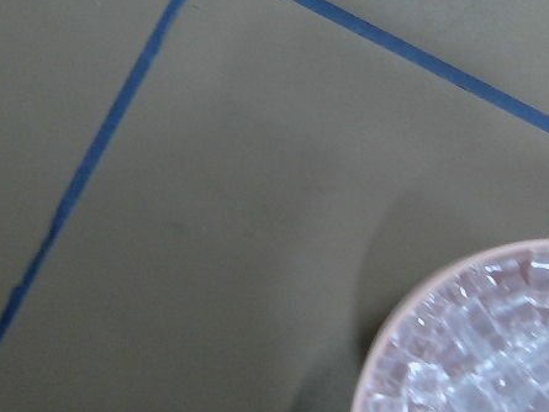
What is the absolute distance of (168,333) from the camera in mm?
386

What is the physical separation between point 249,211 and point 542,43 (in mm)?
223

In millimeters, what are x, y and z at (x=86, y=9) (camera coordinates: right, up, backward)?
(-123, 129, -374)

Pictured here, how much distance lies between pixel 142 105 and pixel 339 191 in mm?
142

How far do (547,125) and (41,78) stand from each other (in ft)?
1.097

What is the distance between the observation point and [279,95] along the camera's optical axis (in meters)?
0.372

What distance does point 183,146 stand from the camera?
14.85 inches

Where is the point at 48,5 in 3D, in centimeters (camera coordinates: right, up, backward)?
(-14.8, 13.2, -37.5)

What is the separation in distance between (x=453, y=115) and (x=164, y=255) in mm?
212

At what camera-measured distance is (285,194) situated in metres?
0.376

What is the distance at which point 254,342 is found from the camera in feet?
1.258

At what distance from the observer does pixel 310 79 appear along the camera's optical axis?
0.370 m

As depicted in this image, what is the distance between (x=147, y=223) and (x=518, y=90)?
0.853 ft

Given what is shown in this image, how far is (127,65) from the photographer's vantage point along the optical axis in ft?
1.232

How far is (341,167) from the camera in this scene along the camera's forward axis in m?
0.373

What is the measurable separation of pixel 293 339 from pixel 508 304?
0.139 m

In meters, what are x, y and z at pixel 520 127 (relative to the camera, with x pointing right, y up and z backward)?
(0.162, 0.052, -0.366)

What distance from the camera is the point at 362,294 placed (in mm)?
378
